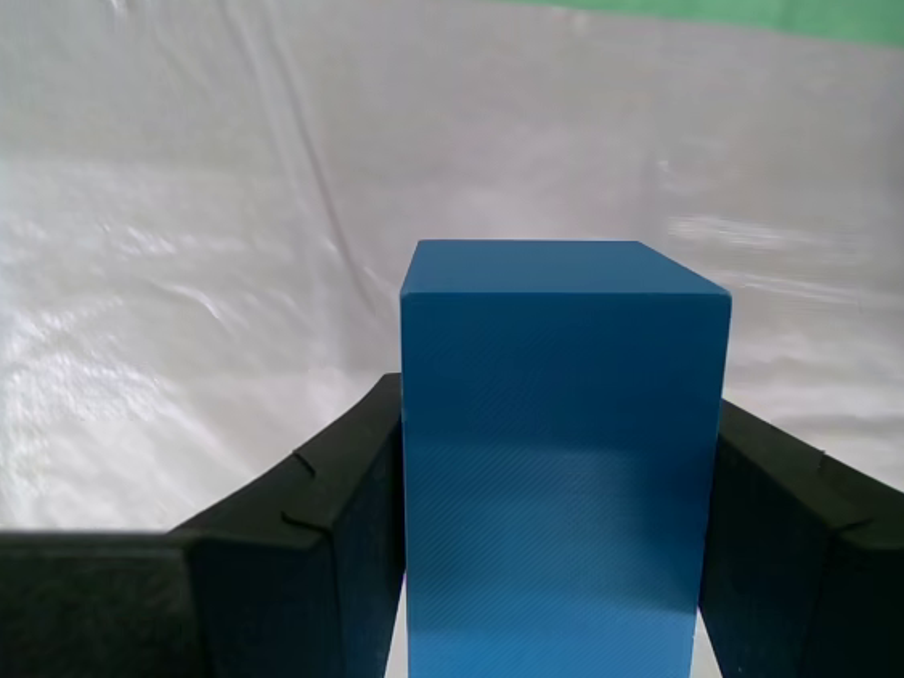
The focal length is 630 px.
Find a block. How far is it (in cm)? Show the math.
Position in the image: (564, 360)
Edge pixels: (405, 459), (712, 459)
Apparent size = 712 - 405 = 307 px
Physical size: about 3.9 cm
Depth = focal length * physical size / apparent size = 630 * 3.9 / 307 = 8.0 cm
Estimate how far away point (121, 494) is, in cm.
18.2
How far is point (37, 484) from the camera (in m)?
0.18
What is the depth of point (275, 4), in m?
0.16
